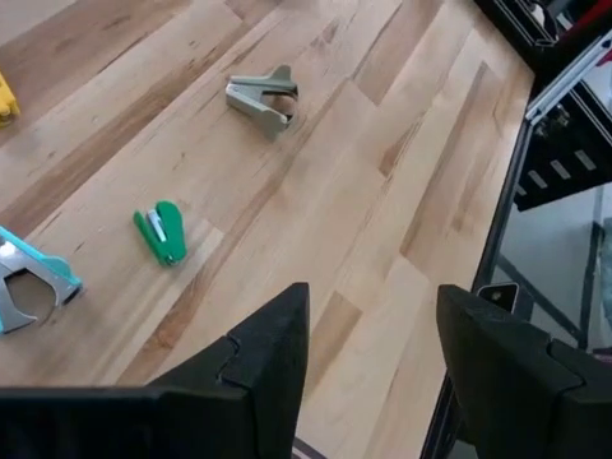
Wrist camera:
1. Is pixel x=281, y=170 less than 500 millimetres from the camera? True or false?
true
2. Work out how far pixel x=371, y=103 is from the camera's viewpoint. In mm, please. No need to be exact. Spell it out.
four hundred twenty-one millimetres
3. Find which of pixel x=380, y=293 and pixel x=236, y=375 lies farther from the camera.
pixel x=380, y=293
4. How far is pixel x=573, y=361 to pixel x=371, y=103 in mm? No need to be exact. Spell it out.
three hundred ninety millimetres
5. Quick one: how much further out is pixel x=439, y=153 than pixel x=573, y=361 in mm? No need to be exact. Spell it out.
three hundred ninety-three millimetres
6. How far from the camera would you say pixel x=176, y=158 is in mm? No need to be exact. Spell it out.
three hundred four millimetres
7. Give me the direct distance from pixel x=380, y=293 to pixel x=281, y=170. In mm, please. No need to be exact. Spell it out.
one hundred thirty-seven millimetres
